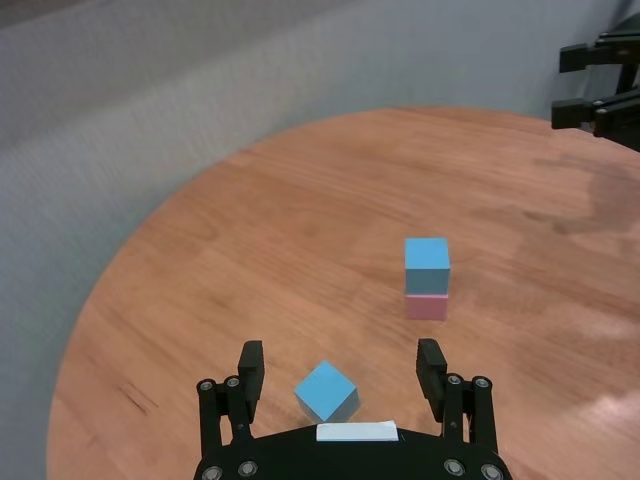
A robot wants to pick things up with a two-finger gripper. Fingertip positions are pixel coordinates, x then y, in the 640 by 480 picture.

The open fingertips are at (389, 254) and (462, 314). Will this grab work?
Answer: Yes

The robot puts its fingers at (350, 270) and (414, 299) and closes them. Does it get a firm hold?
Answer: No

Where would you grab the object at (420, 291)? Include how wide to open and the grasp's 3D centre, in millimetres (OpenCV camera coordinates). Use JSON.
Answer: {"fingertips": [[390, 280], [460, 280]], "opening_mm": 52, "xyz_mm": [83, 28, 298]}

